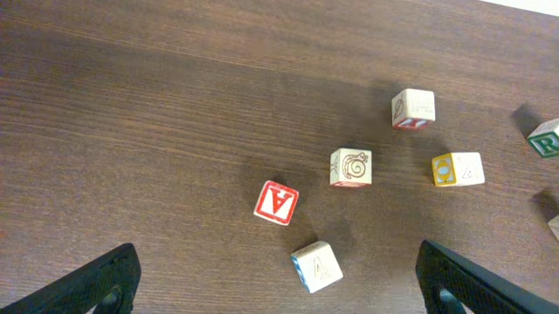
### Find the distance between the spot at pixel x=453, y=27 and the camera. Answer in inches. Digits only.
13.9

### Is the spot at pixel x=300, y=222 farther from the camera than the spot at pixel x=477, y=120, or is it the other way around?
spot at pixel x=477, y=120

### Does the camera see the spot at pixel x=519, y=292 from a shorter distance than the spot at pixel x=140, y=248? True or false?
True.

### Need depth of the spot at pixel x=17, y=187 from the camera. Answer in inches. Digits only.
9.6

### What depth does the camera see the spot at pixel x=273, y=34 at (inches)? Digits only.
12.4

### How far are the spot at pixel x=519, y=292 and the spot at pixel x=453, y=27 from each other (inches)? Digits only.
15.1

